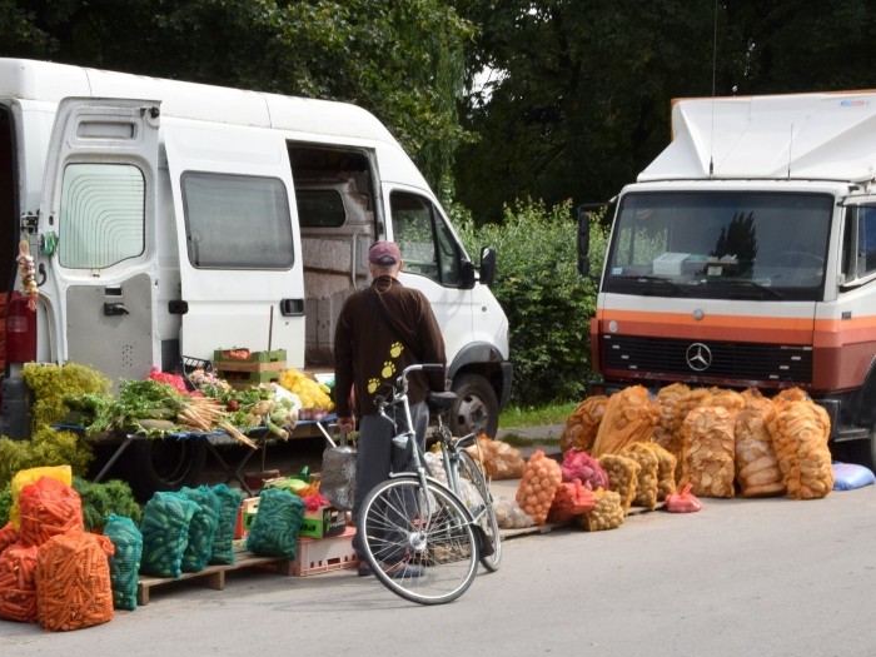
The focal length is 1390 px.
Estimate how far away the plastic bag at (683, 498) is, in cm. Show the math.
Edges: (664, 504), (701, 504)
Actual size ≈ 29.2 cm
Size in the image = 701 - 664 = 37 px
Distance = focal length · actual size / size in the image = 1390 · 29.2 / 37 = 1097.0 cm
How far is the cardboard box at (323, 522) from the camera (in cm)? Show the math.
Edges: (300, 526), (347, 518)
Actual size ≈ 28.9 cm
Size in the image = √((347 - 300)² + (526 - 518)²) = 48 px
Distance = focal length · actual size / size in the image = 1390 · 28.9 / 48 = 836.9 cm
